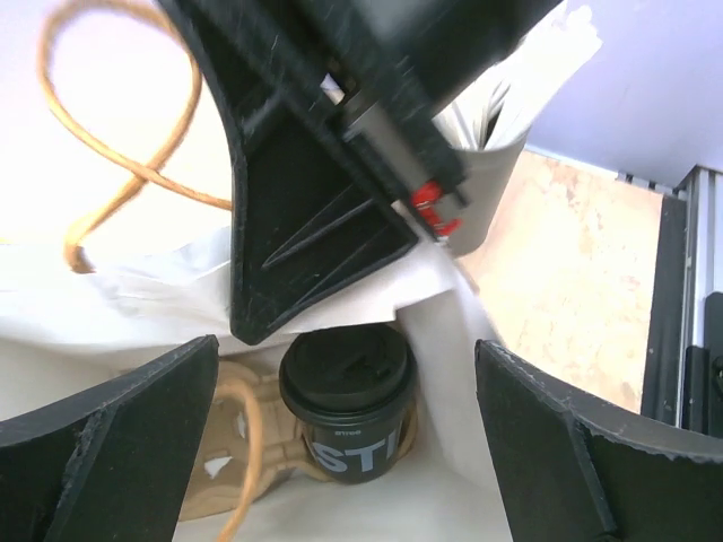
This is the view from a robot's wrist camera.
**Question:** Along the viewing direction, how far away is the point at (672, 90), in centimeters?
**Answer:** 50.5 cm

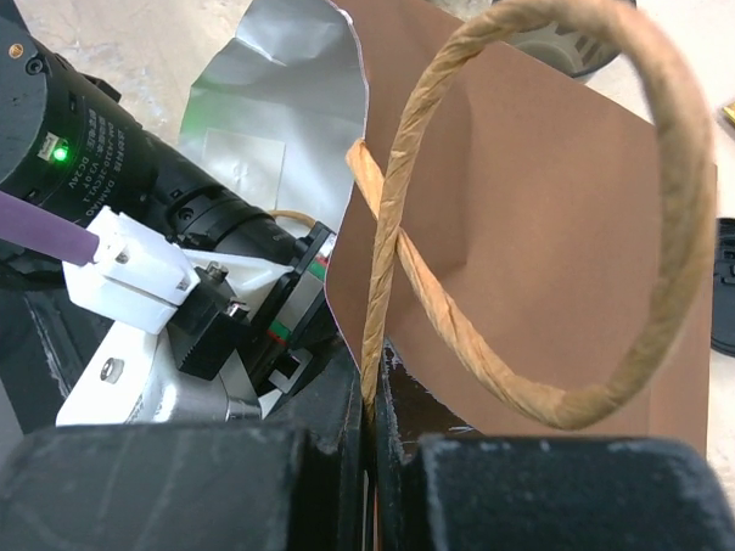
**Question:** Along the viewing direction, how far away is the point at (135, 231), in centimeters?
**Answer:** 9.1 cm

